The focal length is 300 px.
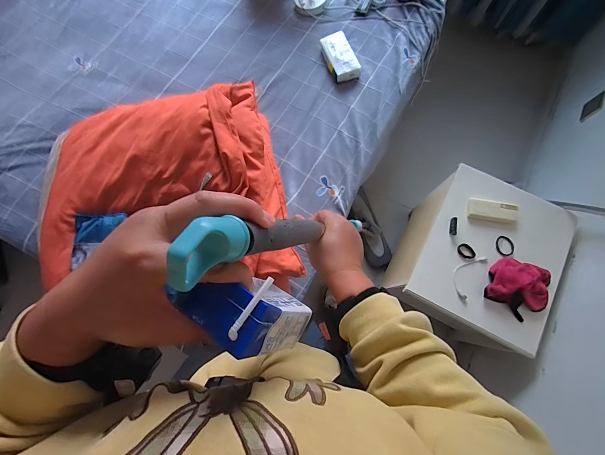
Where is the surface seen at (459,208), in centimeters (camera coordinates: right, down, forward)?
(47.9, -5.7, 92.7)

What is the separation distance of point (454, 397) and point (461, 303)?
26.13 inches

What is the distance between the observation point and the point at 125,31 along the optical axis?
1.22 meters

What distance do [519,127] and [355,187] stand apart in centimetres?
123.6

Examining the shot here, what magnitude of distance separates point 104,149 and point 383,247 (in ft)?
3.60

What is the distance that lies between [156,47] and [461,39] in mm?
1513

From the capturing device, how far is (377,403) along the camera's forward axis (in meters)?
0.24

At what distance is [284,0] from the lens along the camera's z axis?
1.20 m

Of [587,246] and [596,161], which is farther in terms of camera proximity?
[596,161]

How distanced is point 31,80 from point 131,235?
1.42 m

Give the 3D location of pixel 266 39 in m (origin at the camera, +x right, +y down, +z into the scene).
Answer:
(-0.139, -0.718, 1.161)

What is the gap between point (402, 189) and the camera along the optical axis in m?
1.91

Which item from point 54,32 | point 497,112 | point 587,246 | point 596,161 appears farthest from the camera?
point 497,112

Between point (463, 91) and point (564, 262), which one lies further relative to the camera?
point (463, 91)

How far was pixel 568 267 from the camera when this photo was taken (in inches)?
35.99

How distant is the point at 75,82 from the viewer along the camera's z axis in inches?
45.21

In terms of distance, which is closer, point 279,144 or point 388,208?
point 279,144

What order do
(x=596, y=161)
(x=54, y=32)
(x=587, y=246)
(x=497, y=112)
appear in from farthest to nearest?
(x=497, y=112), (x=54, y=32), (x=596, y=161), (x=587, y=246)

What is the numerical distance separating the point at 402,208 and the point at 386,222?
135 mm

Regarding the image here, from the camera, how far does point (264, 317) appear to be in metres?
0.21

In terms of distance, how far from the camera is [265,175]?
0.82 m

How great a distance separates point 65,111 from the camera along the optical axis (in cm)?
110.5

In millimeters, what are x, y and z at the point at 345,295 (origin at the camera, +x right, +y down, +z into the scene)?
(57, 90, 402)
